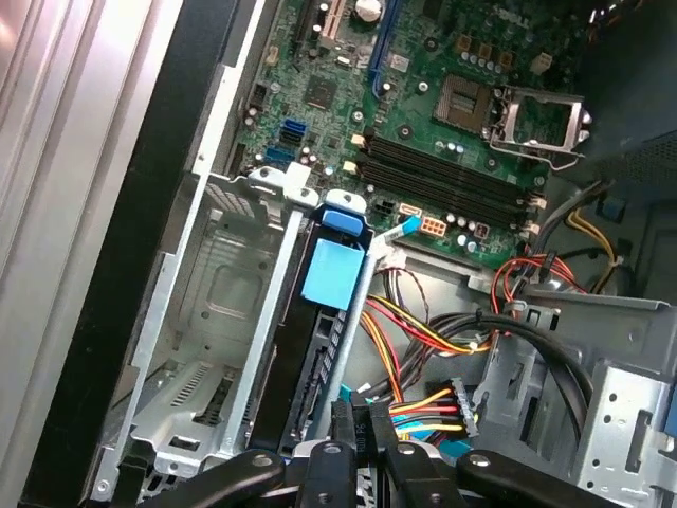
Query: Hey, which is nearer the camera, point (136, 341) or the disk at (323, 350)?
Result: point (136, 341)
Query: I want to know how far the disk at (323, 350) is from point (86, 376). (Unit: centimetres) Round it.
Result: 9 cm
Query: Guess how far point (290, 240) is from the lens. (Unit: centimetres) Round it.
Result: 18 cm
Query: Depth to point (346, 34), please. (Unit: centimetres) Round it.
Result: 32 cm
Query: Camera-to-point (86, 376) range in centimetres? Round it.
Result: 15 cm
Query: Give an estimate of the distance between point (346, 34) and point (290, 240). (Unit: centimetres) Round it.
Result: 22 cm
